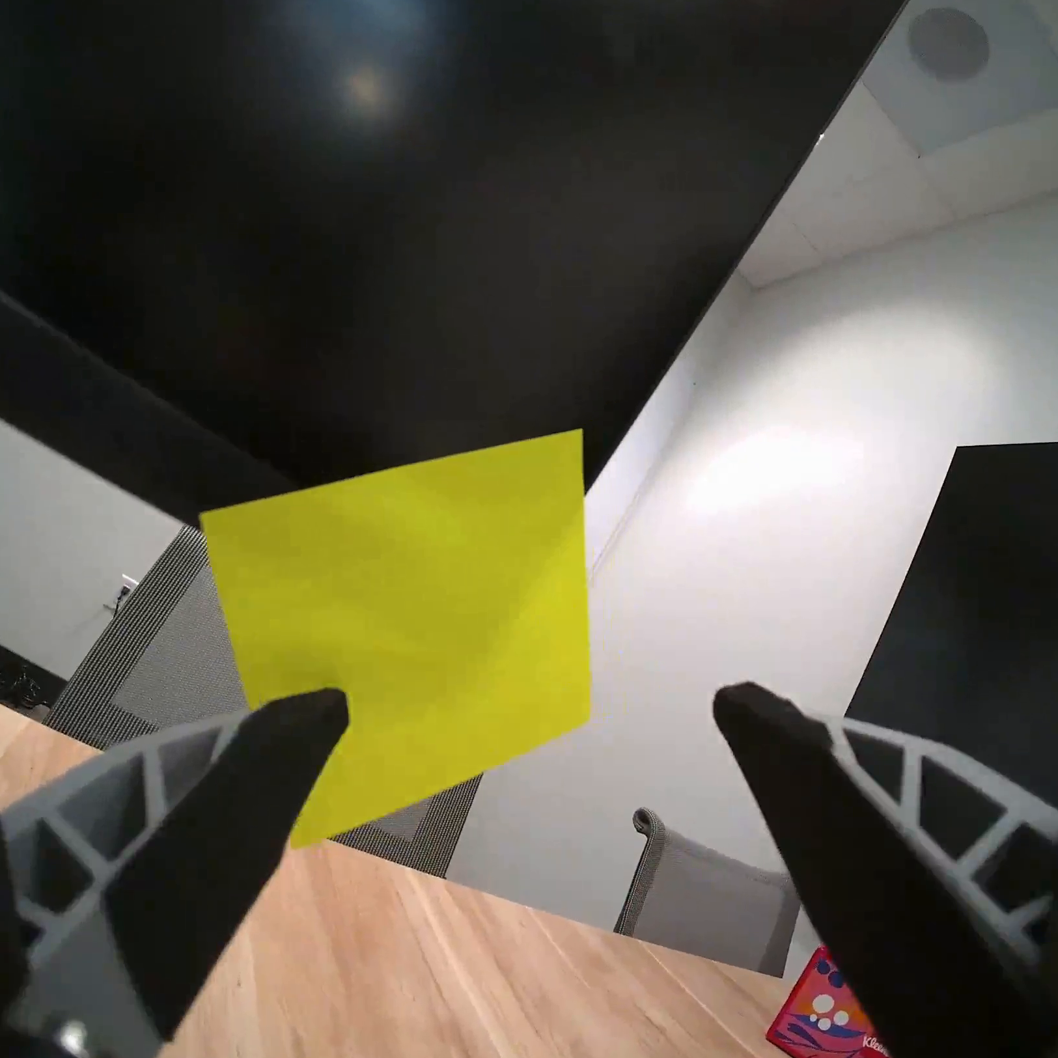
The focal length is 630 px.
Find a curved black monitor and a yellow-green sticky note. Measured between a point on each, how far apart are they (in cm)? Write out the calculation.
Curved black monitor: pixel (294, 188), depth ≈ 8.7 cm
Yellow-green sticky note: pixel (421, 592), depth ≈ 12.2 cm
Difference in the image plane ≈ 6.3 cm
Depth difference = 12.2 - 8.7 = 3.5 cm
Distance = √(difference in the image plane² + depth difference²) = √(6.3² + 3.5²) = 7.2 cm
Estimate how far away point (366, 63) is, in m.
0.086
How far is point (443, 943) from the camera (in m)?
0.487
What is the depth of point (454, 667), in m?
0.130
